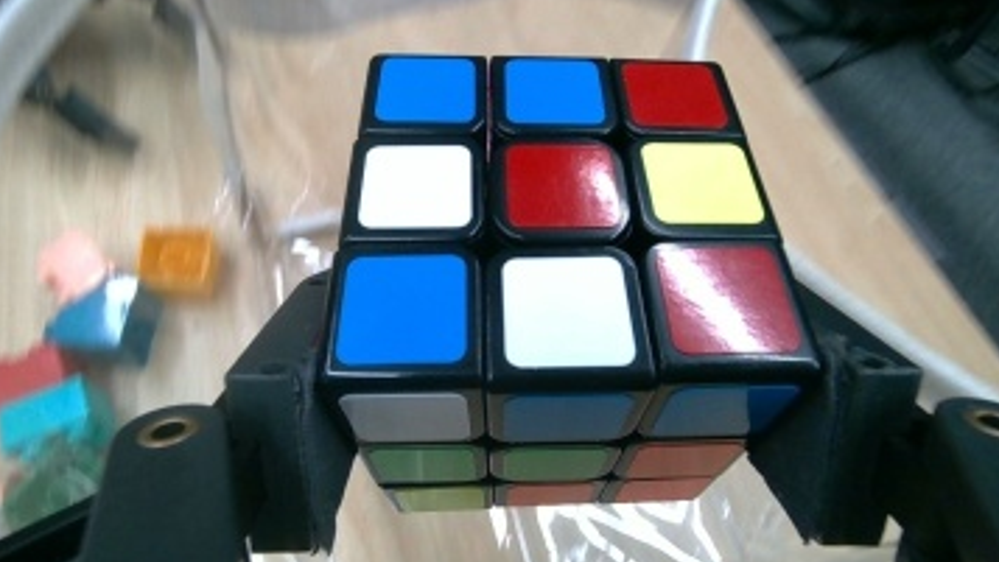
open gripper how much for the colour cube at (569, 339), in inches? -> 2.2
